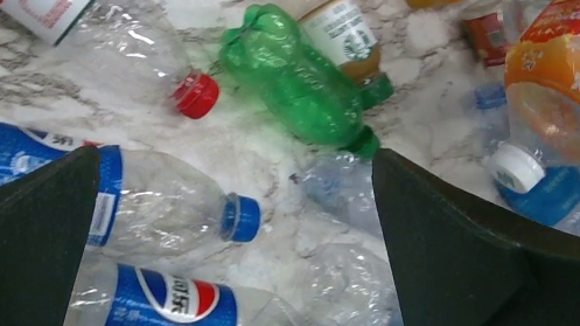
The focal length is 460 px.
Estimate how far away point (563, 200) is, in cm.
46.5
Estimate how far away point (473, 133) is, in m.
0.484
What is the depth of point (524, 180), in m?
0.313
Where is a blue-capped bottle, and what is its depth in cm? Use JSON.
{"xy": [141, 321], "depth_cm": 23.9}
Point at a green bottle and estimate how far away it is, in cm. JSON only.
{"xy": [266, 54], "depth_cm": 31.4}
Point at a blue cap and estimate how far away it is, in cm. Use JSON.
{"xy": [243, 214], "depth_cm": 29.6}
